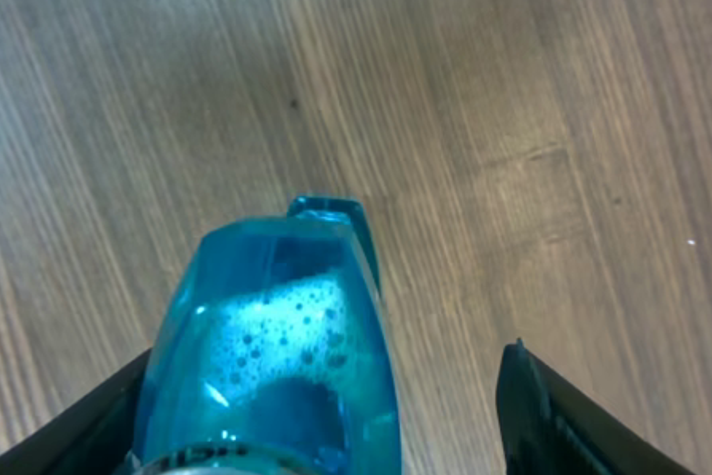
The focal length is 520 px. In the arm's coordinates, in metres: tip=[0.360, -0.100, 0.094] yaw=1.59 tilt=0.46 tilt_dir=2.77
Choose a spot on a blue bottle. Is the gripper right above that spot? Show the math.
Blue bottle: at (268, 402)
Spot straight below the gripper: (282, 272)
Offset right in the image ~ -0.013 m
Offset up in the image ~ 0.004 m
Image right, in the arm's axes = (cos(yaw), sin(yaw)) = (cos(1.59), sin(1.59)) = (-0.019, 1.000)
Image up, in the arm's axes = (-sin(yaw), cos(yaw)) = (-1.000, -0.019)
Move = offset right * image right + offset up * image up = -0.013 * (-0.019, 1.000) + 0.004 * (-1.000, -0.019) = (-0.004, -0.013) m
Target = tip + move = (0.360, -0.100) + (-0.004, -0.013) = (0.356, -0.113) m
Distance to move = sqrt((-0.004)**2 + (-0.013)**2) = 0.014 m
Lined up (within 0.02 m)? 0.014 < 0.02, so yes
